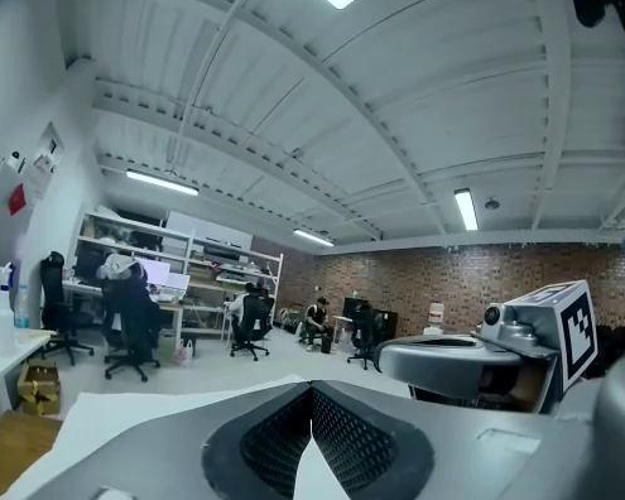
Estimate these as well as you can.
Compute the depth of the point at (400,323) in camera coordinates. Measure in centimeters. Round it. Close to 354 cm.
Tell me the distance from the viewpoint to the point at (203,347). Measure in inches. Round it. Somewhere near 100 in.
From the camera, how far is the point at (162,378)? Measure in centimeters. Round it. The point at (162,378) sits about 138 cm away.
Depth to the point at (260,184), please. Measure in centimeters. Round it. 327 cm.
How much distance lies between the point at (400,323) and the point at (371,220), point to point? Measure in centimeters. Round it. Straight line: 225 cm.
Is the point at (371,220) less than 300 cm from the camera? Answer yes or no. no
